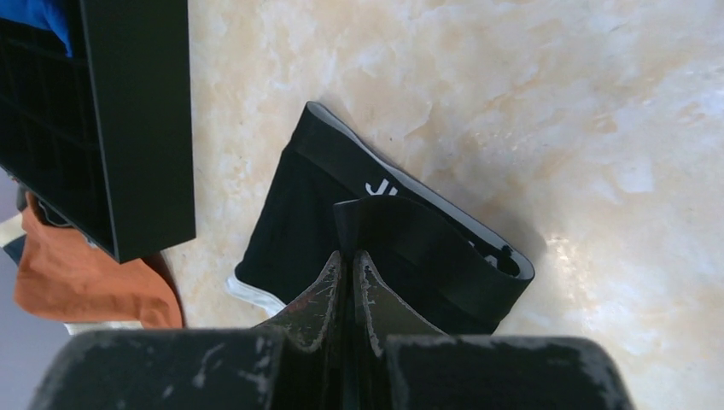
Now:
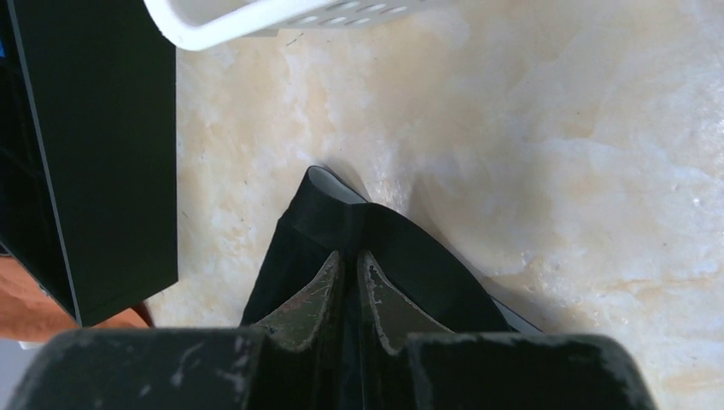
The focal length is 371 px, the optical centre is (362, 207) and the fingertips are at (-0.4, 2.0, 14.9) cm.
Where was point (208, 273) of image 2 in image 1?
[219, 219]
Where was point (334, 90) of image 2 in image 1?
[292, 26]
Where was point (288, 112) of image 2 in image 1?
[265, 54]
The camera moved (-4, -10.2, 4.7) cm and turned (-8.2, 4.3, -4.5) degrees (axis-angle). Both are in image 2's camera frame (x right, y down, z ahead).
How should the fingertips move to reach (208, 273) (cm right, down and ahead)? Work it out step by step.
Same point in image 1: (219, 219)
Lens distortion: small
Without the rotation = (219, 219) rotated by (8.2, -4.3, 4.5) degrees = (186, 152)
Disparity in y = 152 - 273 = -121 px
Pixels from centre = 152 - 207 = -55 px
Depth = (focal length · move down - pixels from centre · move ahead) / disparity = (371 · (-10.2) - (-55) · 4.7) / (-121) = (-3784.2 - (-258.5)) / (-121) = -3525.7 / (-121) = 29.1 cm
Right of the camera = (x - centre x) · depth / focal length = (208 - 362) · 29.1 / 371 = -12.1 cm
Down from the camera = (y - centre y) · depth / focal length = (273 - 207) · 29.1 / 371 = 5.2 cm
Offset = (right, down, depth) - fingertips = (-12.1, 5.2, 29.1) - (-0.4, 2.0, 14.9) = (-11.7, 3.2, 14.2) cm
Would closing now pinch that exact spot? no
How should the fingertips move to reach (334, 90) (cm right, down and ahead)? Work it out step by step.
Same point in image 1: (292, 26)
Lens distortion: small
Without the rotation = (292, 26) rotated by (8.2, -4.3, 4.5) degrees = (273, -56)
Disparity in y = -56 - 90 = -146 px
Pixels from centre = -56 - 207 = -263 px
Depth = (focal length · move down - pixels from centre · move ahead) / disparity = (371 · (-10.2) - (-263) · 4.7) / (-146) = (-3784.2 - (-1236.1)) / (-146) = -2548.1 / (-146) = 17.5 cm
Right of the camera = (x - centre x) · depth / focal length = (334 - 362) · 17.5 / 371 = -1.3 cm
Down from the camera = (y - centre y) · depth / focal length = (90 - 207) · 17.5 / 371 = -5.5 cm
Offset = (right, down, depth) - fingertips = (-1.3, -5.5, 17.5) - (-0.4, 2.0, 14.9) = (-0.9, -7.5, 2.6) cm
Would closing now pinch that exact spot? no
